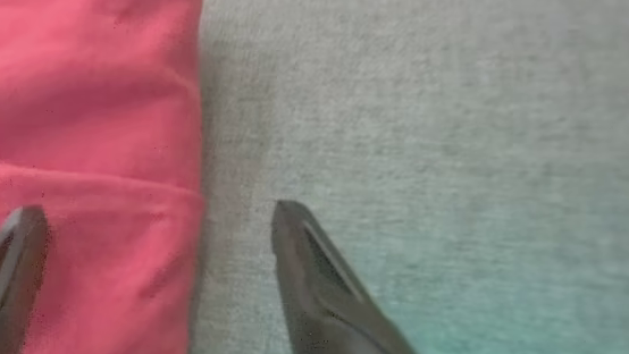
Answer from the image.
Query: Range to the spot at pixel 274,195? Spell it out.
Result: Five inches.
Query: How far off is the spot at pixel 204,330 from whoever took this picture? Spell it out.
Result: Four inches.
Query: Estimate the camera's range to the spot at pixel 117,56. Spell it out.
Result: Four inches.
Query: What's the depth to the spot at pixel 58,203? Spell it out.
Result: Four inches.
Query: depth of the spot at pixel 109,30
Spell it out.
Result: Four inches.
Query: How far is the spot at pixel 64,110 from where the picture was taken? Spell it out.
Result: Four inches.
